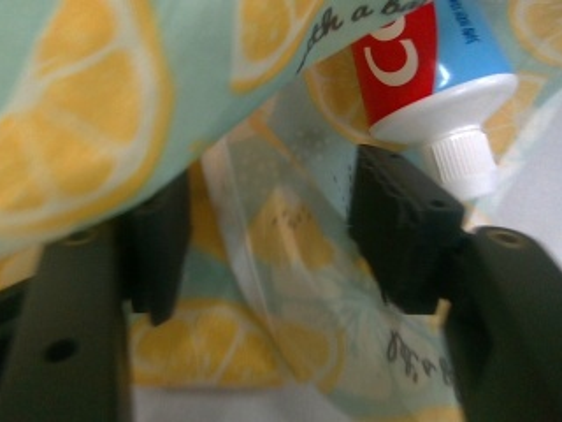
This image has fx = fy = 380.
**Does pixel (346,271) sit beyond the 200 mm mark from the camera?**
No

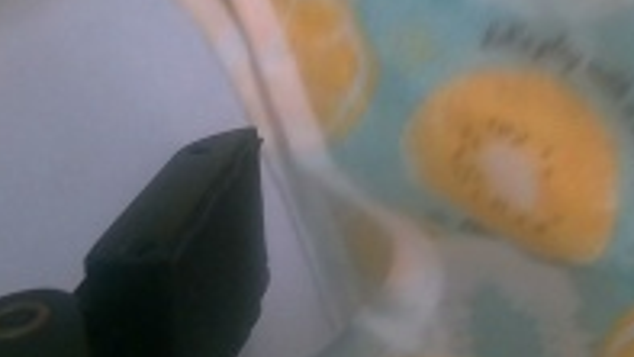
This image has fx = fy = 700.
**Does pixel (542,62) sit beyond the 200 mm mark from the camera?**
No

